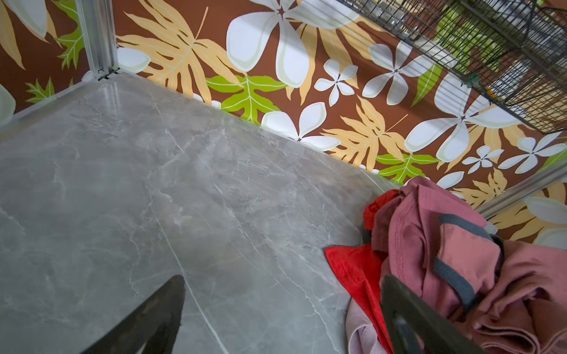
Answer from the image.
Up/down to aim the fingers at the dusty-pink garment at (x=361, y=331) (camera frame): down
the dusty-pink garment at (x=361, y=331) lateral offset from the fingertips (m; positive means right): 0.106
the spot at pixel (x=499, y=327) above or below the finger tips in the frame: below
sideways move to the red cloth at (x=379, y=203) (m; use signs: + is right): 0.190
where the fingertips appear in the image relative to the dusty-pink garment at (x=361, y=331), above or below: above
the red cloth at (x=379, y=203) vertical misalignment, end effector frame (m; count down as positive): 0.129
